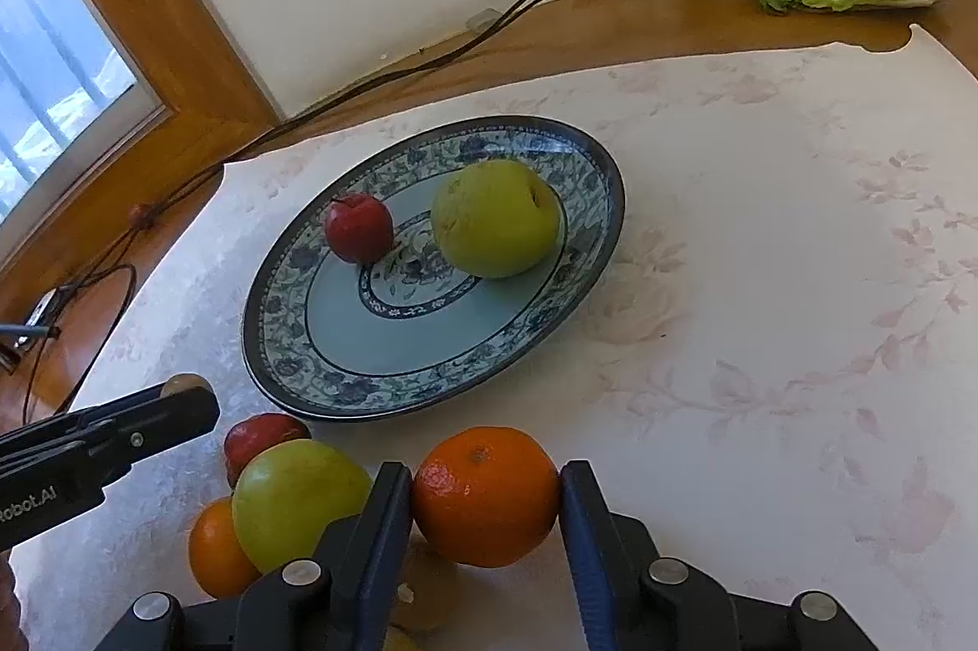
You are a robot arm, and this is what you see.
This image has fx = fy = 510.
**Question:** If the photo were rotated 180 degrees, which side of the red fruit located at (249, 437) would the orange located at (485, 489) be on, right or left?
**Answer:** Left

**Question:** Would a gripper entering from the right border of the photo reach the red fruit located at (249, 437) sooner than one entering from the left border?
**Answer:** No

